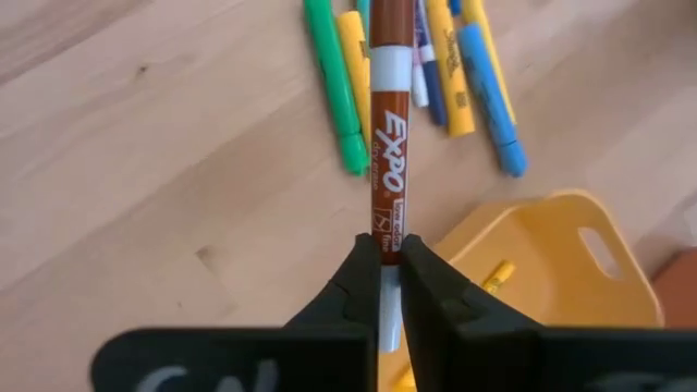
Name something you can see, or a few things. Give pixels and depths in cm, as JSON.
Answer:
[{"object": "brown marker", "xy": [389, 163], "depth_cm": 9.5}]

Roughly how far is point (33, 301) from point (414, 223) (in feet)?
0.811

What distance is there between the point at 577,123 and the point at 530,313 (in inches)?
6.68

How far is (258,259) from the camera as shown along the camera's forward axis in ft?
0.796

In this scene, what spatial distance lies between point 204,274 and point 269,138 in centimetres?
10.1

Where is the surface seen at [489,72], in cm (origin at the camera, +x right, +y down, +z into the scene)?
(10.6, -9.2, 26.2)

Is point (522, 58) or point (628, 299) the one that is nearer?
point (628, 299)

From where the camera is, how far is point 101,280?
212 millimetres

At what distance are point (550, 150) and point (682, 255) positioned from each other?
0.586 feet

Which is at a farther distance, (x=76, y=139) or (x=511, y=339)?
(x=76, y=139)

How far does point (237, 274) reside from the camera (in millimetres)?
239

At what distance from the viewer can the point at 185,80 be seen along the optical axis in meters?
0.223

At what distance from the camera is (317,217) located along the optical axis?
25.5cm

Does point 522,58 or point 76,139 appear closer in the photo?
point 76,139

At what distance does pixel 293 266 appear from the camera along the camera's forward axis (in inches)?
9.88

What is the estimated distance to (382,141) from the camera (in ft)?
0.308

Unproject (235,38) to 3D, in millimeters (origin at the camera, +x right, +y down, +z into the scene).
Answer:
(-74, -104, 231)

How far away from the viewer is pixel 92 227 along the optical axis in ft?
0.687
